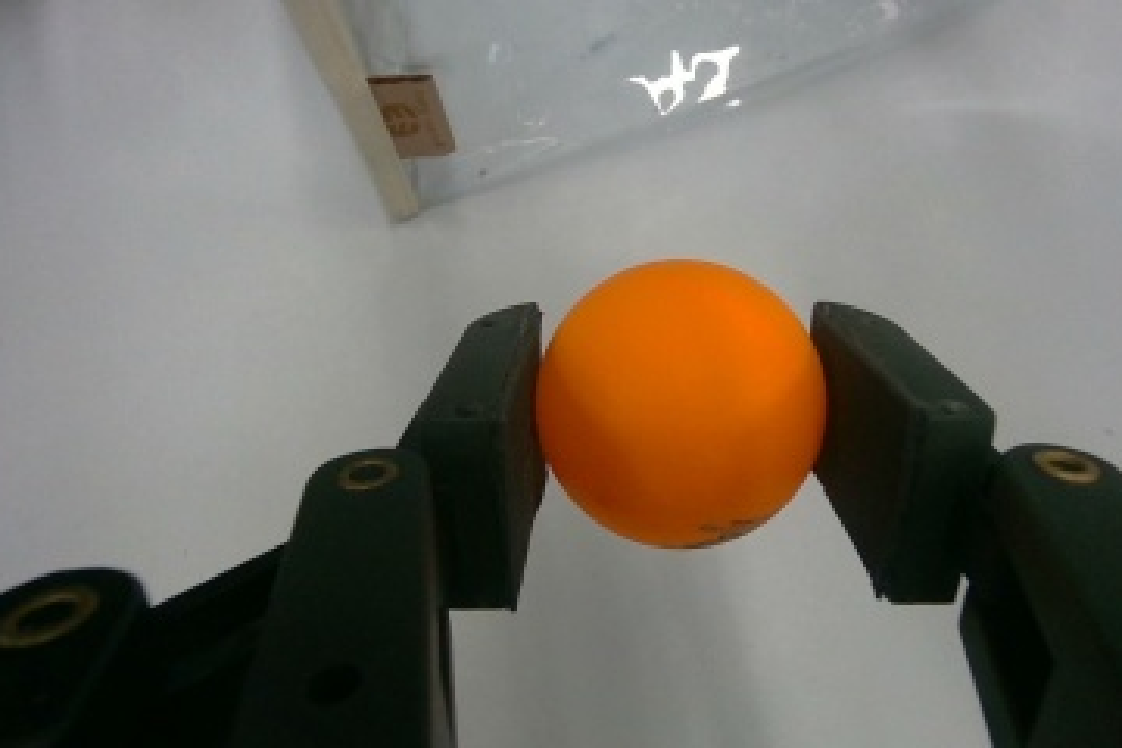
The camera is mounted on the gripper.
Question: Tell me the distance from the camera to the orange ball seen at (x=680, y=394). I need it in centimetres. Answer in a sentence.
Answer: It's roughly 8.9 cm from the lens.

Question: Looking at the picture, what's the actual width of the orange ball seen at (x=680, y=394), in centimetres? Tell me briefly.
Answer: Best guess: 4.0 cm.

